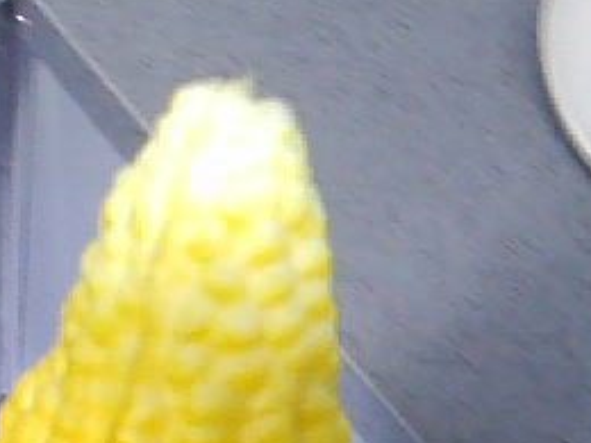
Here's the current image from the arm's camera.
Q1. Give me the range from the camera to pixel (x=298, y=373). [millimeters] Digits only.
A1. 96

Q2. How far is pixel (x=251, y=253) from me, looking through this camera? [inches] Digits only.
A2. 3.7

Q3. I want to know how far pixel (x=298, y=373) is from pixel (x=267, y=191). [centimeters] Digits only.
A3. 1.6

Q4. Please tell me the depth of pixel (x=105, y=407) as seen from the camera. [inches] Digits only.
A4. 3.7

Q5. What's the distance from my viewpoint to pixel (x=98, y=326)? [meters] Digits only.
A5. 0.095

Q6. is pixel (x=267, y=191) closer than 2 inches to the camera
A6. no

